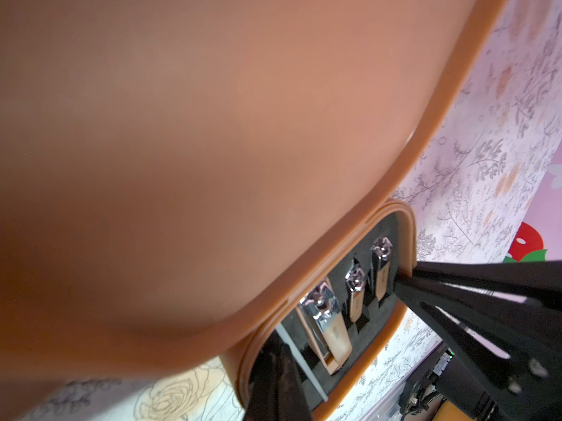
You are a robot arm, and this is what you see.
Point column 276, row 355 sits 78 mm from the camera.
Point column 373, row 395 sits 237 mm from the camera.
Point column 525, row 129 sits 241 mm from the camera.
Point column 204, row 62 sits 51 mm from the camera.
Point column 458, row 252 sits 248 mm from the camera.
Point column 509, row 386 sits 105 mm from the camera.
